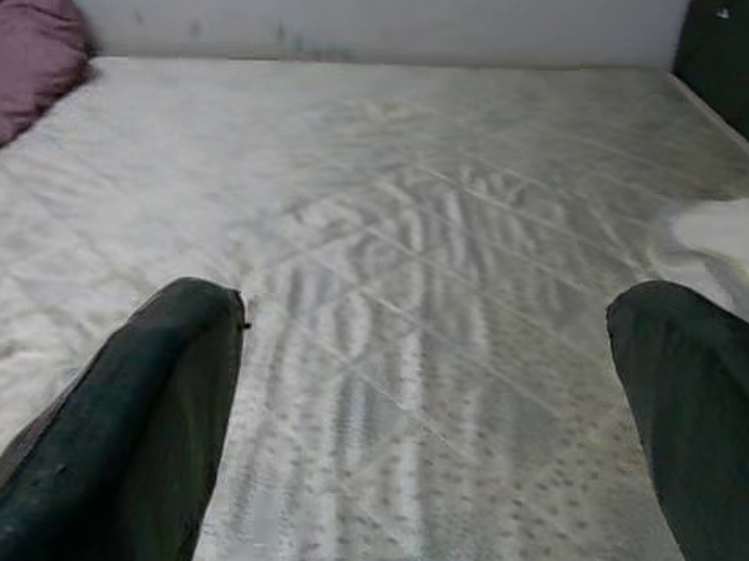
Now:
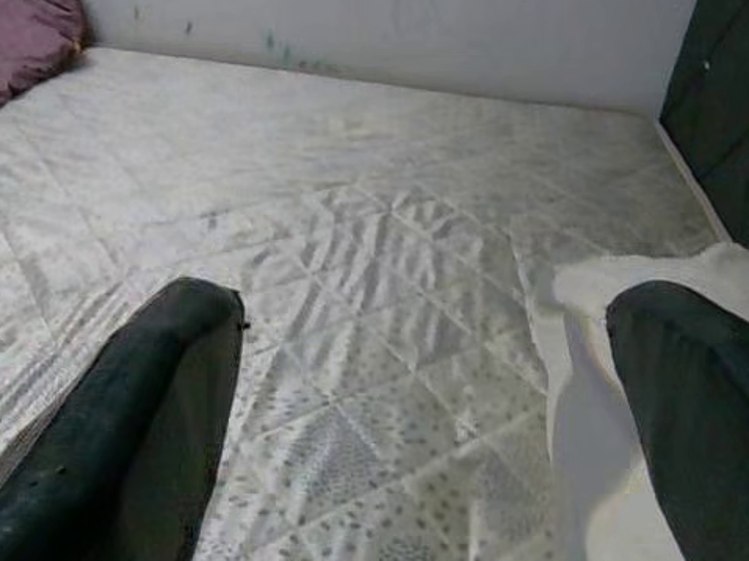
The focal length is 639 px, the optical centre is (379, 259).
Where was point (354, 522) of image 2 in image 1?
[561, 477]
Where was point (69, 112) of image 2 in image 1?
[104, 124]
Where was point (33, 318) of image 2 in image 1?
hidden
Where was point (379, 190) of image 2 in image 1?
[442, 167]
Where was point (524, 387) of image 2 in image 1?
hidden
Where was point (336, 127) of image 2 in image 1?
[374, 112]
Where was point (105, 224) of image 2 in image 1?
[194, 231]
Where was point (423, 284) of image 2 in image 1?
[526, 252]
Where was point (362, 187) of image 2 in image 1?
[425, 166]
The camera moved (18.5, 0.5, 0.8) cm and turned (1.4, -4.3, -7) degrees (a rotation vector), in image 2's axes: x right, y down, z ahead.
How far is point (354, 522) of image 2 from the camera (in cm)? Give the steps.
In image 1: (561, 477)
Lens distortion: small
Corrected for the turn = (561, 477) rotated by (-1.4, 4.3, 7) degrees = (586, 524)
Shift in x = 586 - 354 = 232 px
Pixels from centre = 586 - 379 = 207 px
Depth = (focal length * move right - pixels from centre * move ahead) / shift = (639 * 18.5 - 207 * 0.8) / 232 = (11821.5 - 165.6) / 232 = 11655.9 / 232 = 50.2 cm
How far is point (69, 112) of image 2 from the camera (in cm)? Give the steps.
In image 1: (104, 124)
Lens distortion: small
Corrected for the turn = (104, 124) rotated by (-1.4, 4.3, 7) degrees = (177, 115)
Shift in x = 177 - 69 = 108 px
Pixels from centre = 177 - 379 = -202 px
Depth = (focal length * move right - pixels from centre * move ahead) / shift = (639 * 18.5 - (-202) * 0.8) / 108 = (11821.5 - (-161.6)) / 108 = 11983.1 / 108 = 111.0 cm
